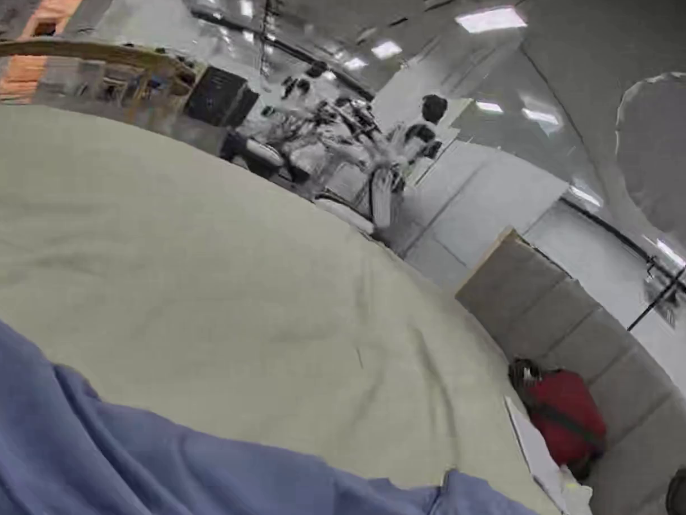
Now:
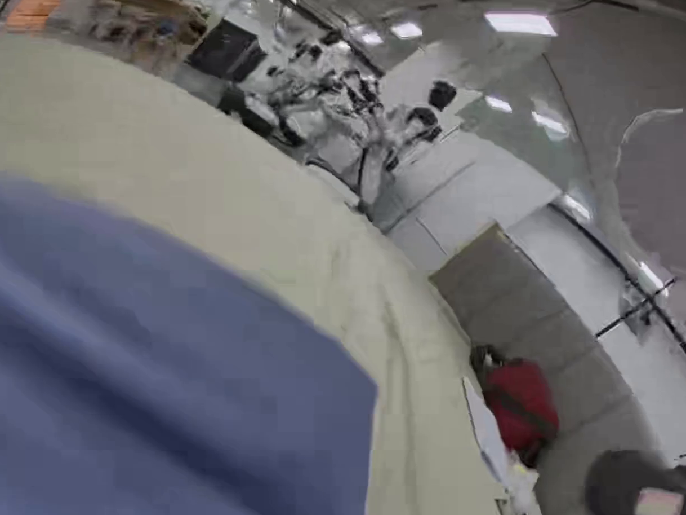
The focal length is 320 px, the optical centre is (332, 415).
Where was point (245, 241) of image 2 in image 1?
[267, 295]
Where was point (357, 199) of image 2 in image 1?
[372, 227]
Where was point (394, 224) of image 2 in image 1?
[411, 246]
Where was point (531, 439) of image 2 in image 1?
[582, 451]
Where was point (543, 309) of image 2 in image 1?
[575, 312]
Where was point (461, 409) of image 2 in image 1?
[508, 433]
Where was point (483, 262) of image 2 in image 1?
[506, 272]
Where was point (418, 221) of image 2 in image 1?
[434, 239]
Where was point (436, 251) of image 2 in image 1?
[458, 268]
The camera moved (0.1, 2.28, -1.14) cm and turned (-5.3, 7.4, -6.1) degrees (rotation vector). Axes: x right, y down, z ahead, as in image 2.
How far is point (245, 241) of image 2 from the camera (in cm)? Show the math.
Same point in image 1: (267, 295)
Lens distortion: too large to triangulate
Depth by eye ≈ 28.0 cm
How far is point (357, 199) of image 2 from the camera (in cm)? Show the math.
Same point in image 1: (372, 227)
Lens distortion: too large to triangulate
Depth by eye ≈ 210.7 cm
